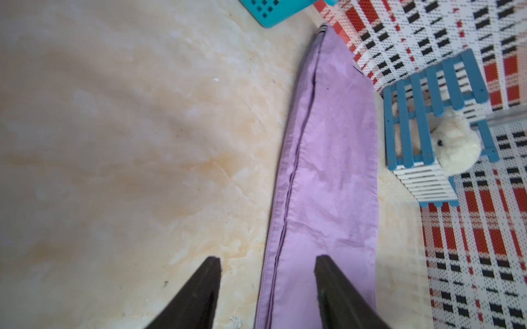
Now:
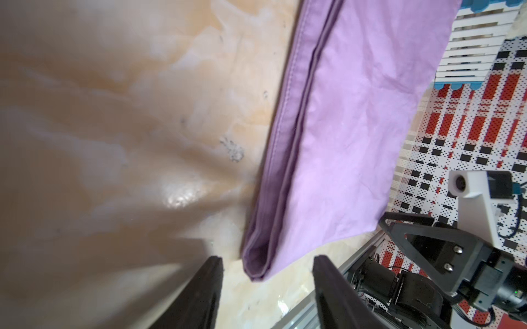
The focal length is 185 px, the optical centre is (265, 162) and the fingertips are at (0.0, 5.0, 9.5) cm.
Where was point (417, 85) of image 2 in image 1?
[365, 240]
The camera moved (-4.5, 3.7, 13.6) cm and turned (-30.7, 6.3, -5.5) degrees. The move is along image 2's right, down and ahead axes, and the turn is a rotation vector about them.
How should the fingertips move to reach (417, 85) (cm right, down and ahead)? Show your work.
In image 1: (365, 240)
Lens distortion: small
Corrected for the turn = (365, 240) rotated by (30.7, -6.3, 5.5) degrees = (331, 143)
Shift in x = 331 - 417 = -86 px
Pixels from centre = 331 - 265 = 66 px
Depth = (focal length × move right - pixels from centre × move ahead) / shift = (185 × (-4.5) - 66 × 13.6) / (-86) = (-832.5 - 897.6) / (-86) = -1730.1 / (-86) = 20.1 cm
Right of the camera ≈ 16.5 cm
Down from the camera ≈ -7.9 cm
From the fingertips = (right, down, depth) - fingertips = (16.5, -7.9, 20.1) - (0.0, 5.0, 9.5) = (16.5, -12.9, 10.6) cm
Between the fingers? no
